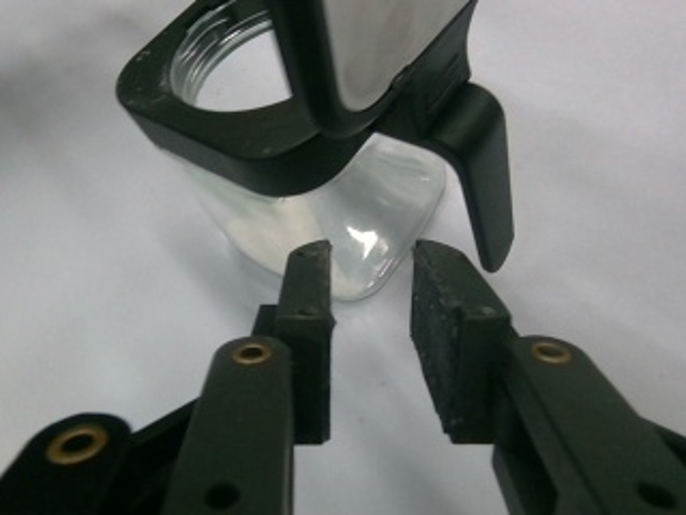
Query: Distance between the jar at (333, 215) and the surface at (37, 54) please
Result: about 28.9 centimetres
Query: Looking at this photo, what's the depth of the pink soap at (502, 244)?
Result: not in frame
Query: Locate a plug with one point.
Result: can't see any plug
Query: In the actual world, the surface at (146, 299) is how far from the surface at (682, 101)?
Result: about 22.3 centimetres
Query: what is distance of the surface at (386, 234) to the camera
Result: about 17.8 centimetres
